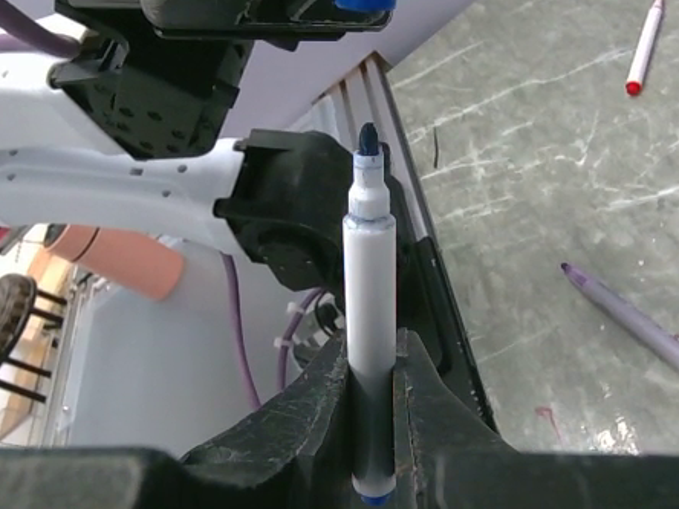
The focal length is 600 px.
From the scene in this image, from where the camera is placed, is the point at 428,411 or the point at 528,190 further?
the point at 528,190

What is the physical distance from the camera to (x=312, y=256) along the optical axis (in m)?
0.372

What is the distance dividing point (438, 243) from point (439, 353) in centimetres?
9.7

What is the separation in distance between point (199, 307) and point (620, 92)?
45.6cm

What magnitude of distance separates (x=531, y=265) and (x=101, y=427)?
1.684 ft

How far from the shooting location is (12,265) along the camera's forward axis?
2.328 meters

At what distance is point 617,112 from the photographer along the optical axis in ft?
1.303

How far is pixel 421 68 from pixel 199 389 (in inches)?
14.79

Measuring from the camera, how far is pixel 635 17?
42.6 cm

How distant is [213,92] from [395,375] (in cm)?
19.7

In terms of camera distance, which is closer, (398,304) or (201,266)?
(398,304)

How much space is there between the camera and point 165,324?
0.684 m

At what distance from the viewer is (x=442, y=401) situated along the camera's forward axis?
95 millimetres

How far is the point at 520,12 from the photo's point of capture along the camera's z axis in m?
0.522

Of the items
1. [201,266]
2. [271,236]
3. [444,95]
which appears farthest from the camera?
[201,266]

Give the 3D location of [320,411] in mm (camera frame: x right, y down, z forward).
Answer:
(-3, 24, 92)

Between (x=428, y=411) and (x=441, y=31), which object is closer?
(x=428, y=411)

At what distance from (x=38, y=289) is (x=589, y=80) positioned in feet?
5.376

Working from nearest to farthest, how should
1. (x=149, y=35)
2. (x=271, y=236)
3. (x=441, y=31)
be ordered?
(x=149, y=35) → (x=271, y=236) → (x=441, y=31)

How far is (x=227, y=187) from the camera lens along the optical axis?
37.4 cm

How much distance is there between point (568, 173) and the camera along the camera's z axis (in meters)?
0.401

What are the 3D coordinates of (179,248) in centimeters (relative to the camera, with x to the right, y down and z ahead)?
(-19.2, -0.7, 75.0)

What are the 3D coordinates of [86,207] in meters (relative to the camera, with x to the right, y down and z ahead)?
(-0.162, -0.030, 0.405)
